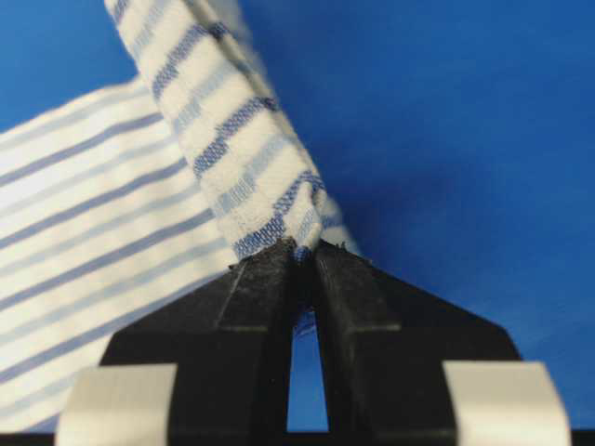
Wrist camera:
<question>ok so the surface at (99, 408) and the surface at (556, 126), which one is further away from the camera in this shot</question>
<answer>The surface at (556, 126) is farther.</answer>
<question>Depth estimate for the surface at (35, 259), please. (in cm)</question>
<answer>Estimated at 25.3 cm.</answer>
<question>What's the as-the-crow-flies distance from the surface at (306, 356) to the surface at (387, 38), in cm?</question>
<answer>Around 14.7 cm, point to point.</answer>
